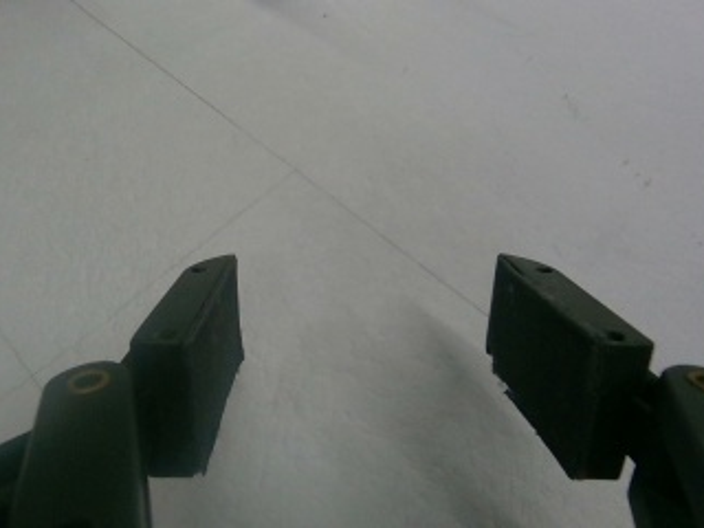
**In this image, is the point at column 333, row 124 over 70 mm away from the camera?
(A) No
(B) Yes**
(B)

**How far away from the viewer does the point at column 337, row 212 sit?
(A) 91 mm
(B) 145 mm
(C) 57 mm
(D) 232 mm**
(B)

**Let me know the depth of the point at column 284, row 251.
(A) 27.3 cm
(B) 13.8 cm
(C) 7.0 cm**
(B)

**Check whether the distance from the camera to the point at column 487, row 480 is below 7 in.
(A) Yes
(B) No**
(A)

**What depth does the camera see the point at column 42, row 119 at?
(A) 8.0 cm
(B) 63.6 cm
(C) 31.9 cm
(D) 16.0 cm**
(D)

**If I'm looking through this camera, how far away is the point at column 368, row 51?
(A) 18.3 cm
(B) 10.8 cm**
(A)

